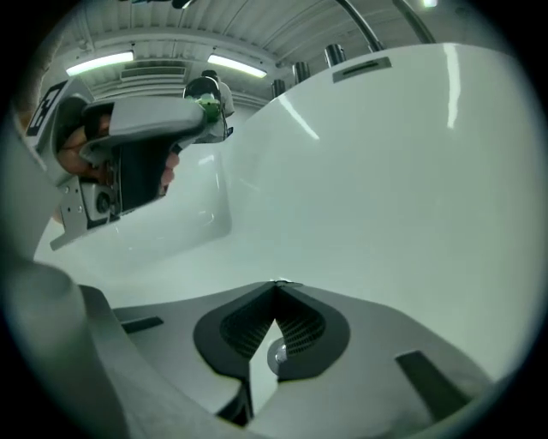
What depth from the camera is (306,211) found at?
279 millimetres

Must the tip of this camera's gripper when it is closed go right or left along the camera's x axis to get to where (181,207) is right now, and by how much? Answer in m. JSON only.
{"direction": "left", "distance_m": 0.383}

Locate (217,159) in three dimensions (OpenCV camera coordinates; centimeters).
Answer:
(-28.9, -28.8, 60.6)

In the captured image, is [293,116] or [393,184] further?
[293,116]

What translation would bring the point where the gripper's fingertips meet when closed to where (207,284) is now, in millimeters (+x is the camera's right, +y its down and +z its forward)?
(-227, 188, 289)

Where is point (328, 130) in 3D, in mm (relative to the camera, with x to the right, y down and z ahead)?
(101, -158, 204)

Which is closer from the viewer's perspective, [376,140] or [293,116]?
[376,140]

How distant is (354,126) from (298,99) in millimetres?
154

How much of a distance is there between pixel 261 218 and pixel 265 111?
1.067ft

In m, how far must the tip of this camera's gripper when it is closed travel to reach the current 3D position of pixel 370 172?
0.207

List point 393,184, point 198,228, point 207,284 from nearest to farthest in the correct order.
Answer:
point 393,184
point 207,284
point 198,228

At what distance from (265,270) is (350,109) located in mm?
437

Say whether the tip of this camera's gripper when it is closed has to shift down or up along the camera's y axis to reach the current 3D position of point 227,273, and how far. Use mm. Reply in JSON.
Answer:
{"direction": "down", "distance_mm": 156}

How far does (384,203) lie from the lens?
16.0cm

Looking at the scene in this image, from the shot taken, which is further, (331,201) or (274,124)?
(274,124)

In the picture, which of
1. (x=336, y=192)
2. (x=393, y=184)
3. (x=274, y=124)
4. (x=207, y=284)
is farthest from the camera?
(x=207, y=284)

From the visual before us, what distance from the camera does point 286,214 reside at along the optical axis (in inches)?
12.87

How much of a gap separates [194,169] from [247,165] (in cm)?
30.6

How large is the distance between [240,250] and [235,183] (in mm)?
268

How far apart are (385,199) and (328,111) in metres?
0.186

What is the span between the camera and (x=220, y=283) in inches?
16.10

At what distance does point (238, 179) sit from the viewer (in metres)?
0.497

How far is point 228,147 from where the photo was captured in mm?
549

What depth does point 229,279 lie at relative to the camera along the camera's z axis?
1.378 feet

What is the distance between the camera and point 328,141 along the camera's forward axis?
21.0 cm

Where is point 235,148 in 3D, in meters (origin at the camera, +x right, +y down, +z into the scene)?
(-0.164, -0.282, 0.496)
